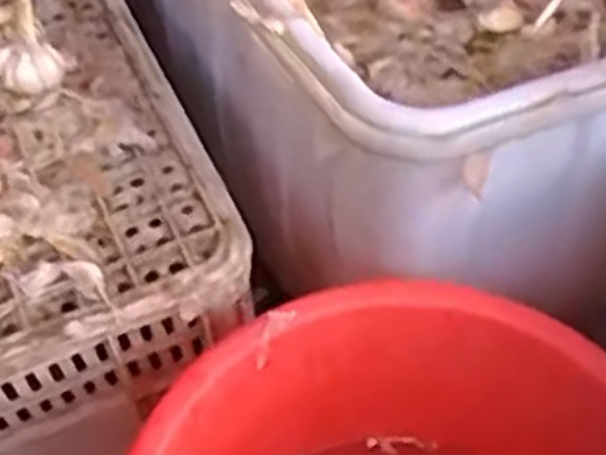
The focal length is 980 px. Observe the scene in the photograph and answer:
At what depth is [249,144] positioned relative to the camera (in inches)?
31.69

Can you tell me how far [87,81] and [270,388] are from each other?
30.3 cm

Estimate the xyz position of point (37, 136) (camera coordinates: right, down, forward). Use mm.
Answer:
(-204, -70, 752)

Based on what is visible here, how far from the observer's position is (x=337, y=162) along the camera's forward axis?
67.7 centimetres

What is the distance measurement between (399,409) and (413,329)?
0.380ft

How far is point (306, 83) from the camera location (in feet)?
1.87

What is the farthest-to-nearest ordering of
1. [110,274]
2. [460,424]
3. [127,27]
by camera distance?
[127,27], [460,424], [110,274]

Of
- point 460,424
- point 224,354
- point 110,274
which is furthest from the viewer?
point 460,424

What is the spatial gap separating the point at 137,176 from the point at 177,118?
2.48 inches

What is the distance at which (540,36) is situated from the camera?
69.3cm

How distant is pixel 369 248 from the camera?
0.68 metres

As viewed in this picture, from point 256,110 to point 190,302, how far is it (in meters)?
0.19

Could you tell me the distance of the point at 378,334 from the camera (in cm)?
65.6

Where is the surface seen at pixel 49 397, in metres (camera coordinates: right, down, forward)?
(-0.181, 0.121, 0.701)

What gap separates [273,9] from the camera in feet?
2.06

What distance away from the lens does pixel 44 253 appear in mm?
695

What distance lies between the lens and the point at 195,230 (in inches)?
27.49

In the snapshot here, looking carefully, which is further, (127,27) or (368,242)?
(127,27)

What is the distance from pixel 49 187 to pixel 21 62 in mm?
100

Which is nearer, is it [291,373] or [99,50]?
[291,373]

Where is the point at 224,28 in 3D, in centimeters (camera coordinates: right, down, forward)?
(-6.3, -15.9, 78.1)

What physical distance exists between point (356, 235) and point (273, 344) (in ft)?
0.36

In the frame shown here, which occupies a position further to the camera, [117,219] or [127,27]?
[127,27]
